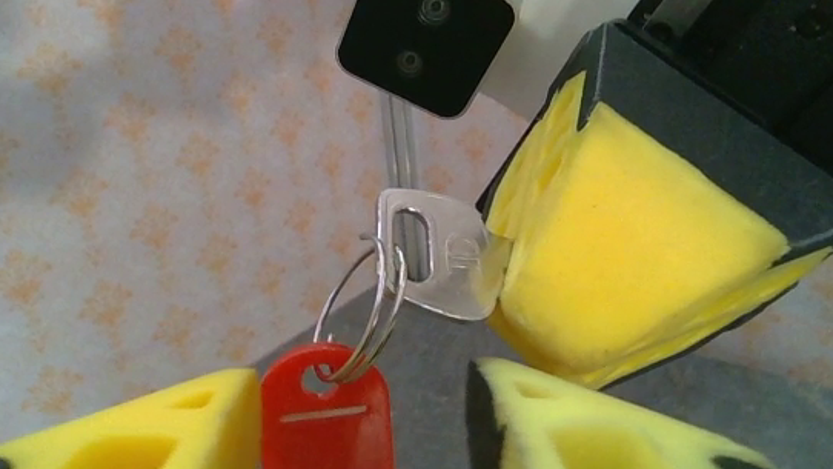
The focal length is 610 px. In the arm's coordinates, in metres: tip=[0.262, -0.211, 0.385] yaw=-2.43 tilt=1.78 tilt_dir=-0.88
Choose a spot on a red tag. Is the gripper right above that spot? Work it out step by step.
Red tag: at (329, 445)
Where the gripper would land: (368, 408)
Error right in the image ≈ -0.006 m
Error up in the image ≈ -0.003 m
Image right, in the arm's axes = (cos(yaw), sin(yaw)) = (cos(-2.43), sin(-2.43)) = (-0.757, -0.653)
Image up, in the arm's axes = (-sin(yaw), cos(yaw)) = (0.653, -0.757)
Move = error right × image right + error up × image up = -0.006 × (-0.757, -0.653) + (-0.003) × (0.653, -0.757) = (0.003, 0.006) m
Goal = tip + move = (0.262, -0.211) + (0.003, 0.006) = (0.265, -0.205) m
Length of the move = √(0.003² + 0.006²) = 0.007 m
Lined up (within 0.02 m)? 0.007 < 0.02, so yes
